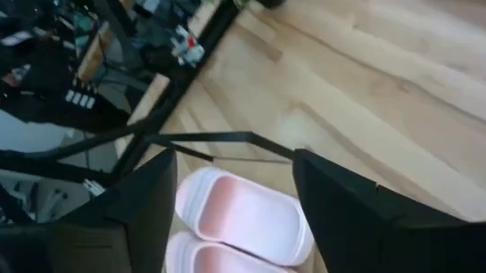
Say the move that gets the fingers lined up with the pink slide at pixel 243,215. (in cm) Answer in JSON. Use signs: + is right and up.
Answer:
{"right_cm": 2.9, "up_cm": -22.6}
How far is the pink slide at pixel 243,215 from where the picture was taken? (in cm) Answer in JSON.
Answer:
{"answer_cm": 40.8}
